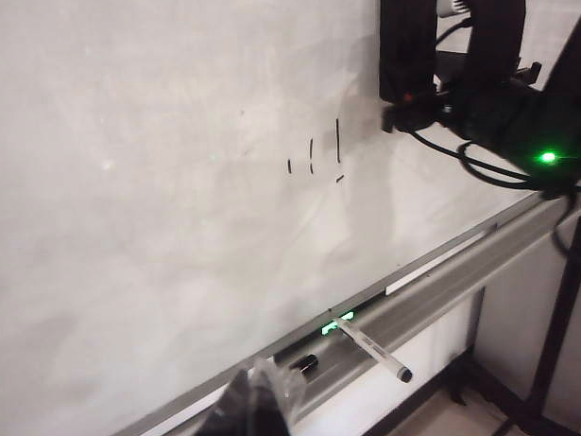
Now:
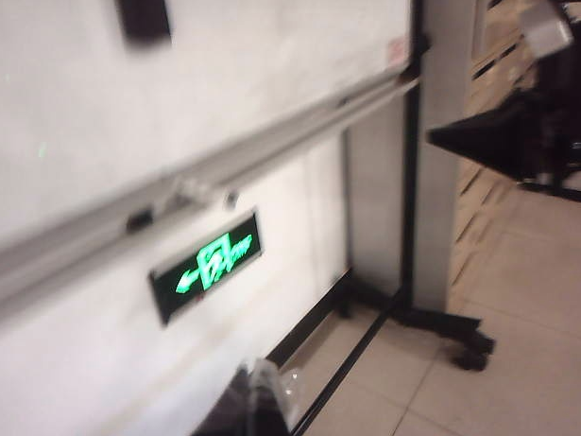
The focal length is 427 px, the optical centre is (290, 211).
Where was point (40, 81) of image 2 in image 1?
[241, 252]
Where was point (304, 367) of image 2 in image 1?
out of view
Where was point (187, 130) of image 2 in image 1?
[359, 271]
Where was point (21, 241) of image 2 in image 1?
[194, 393]
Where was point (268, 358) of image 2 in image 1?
[369, 432]
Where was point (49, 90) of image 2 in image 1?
[248, 258]
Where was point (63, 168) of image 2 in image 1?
[243, 324]
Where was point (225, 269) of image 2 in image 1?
hidden
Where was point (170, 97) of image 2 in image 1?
[351, 244]
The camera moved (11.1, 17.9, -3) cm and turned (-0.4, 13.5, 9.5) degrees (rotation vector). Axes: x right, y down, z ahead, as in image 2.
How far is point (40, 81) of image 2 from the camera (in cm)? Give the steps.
Same point in image 1: (241, 252)
Lens distortion: small
With the camera's turn undone = (241, 252) rotated by (0.4, -13.5, -9.5) degrees = (143, 268)
Parallax in y = 268 − 81 = 187 px
Pixels from centre = 268 − 211 = 57 px
Depth = (focal length × move down − pixels from centre × move ahead) ÷ parallax = (427 × 17.9 − 57 × (-3)) ÷ 187 = (7643.3 − (-171)) ÷ 187 = 7814.3 ÷ 187 = 41.8 cm
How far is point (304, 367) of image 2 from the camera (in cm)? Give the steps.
Same point in image 1: out of view, so can't triangulate
Depth by eye ≈ 154.8 cm
